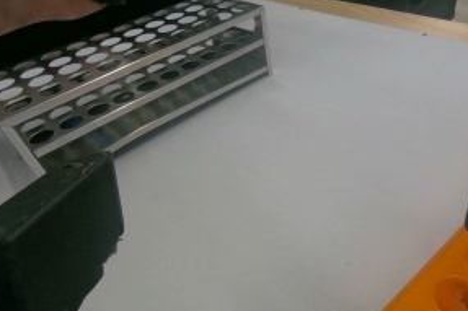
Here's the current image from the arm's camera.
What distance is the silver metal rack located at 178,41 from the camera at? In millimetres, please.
Estimated at 300 mm.

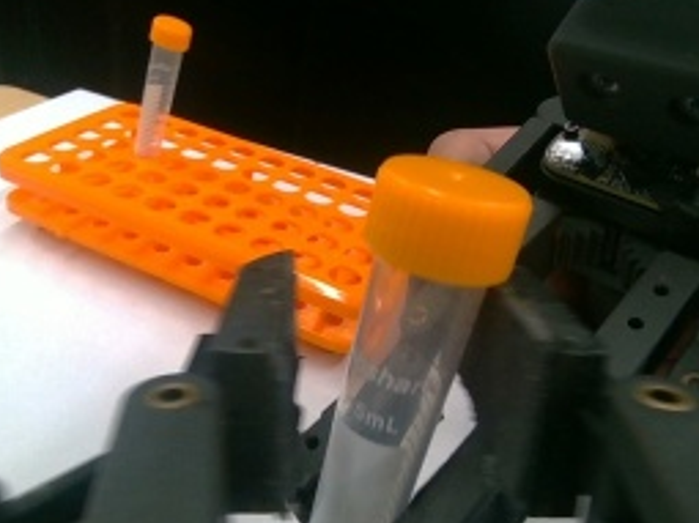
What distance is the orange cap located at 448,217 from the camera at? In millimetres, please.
Estimated at 75 mm.

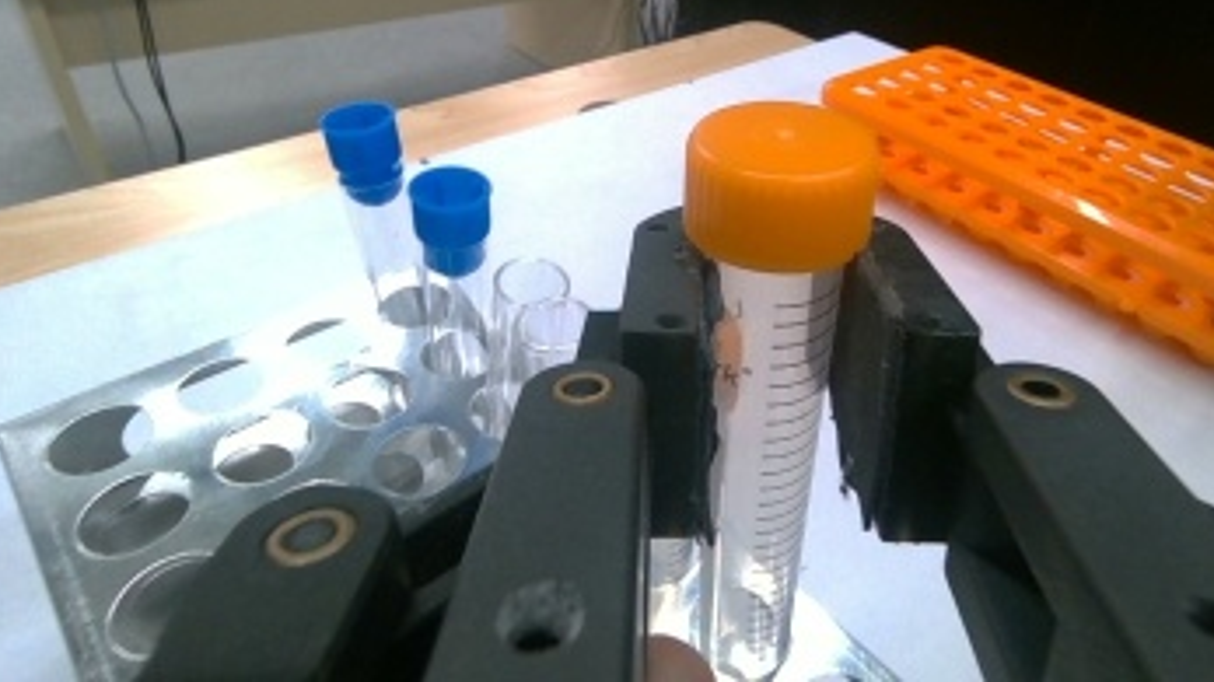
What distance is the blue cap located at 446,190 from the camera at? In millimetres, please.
Estimated at 153 mm.

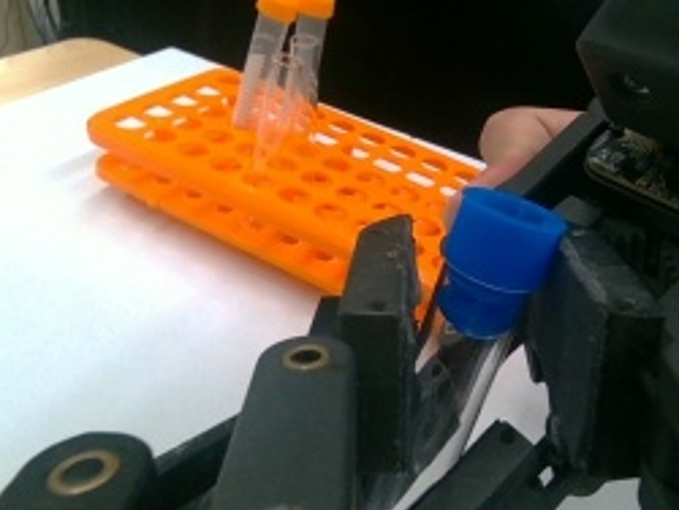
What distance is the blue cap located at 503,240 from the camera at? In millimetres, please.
Estimated at 87 mm.

